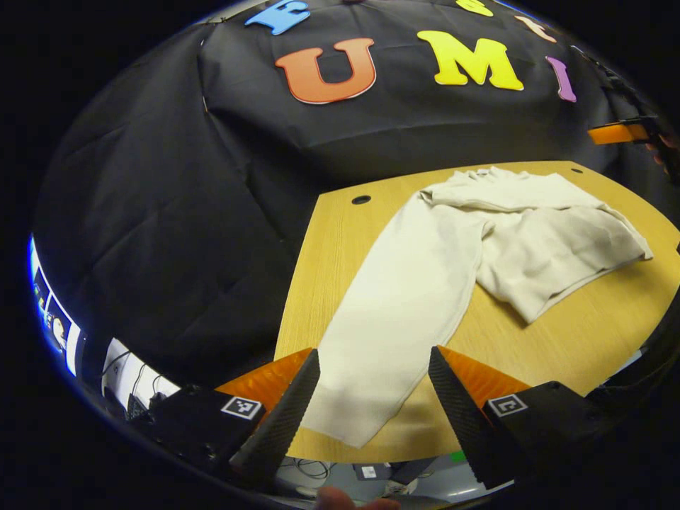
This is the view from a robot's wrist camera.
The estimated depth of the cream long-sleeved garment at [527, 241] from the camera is 22 centimetres.
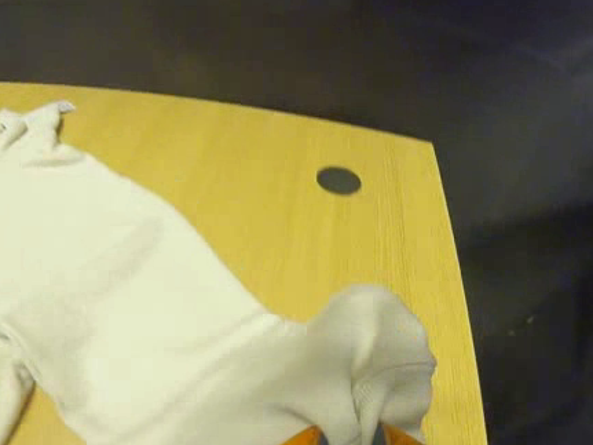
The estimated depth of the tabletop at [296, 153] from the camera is 55 centimetres.
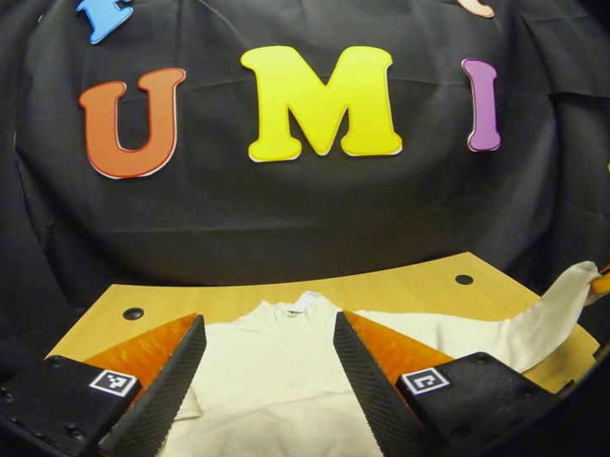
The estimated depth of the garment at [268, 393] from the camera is 29 centimetres.
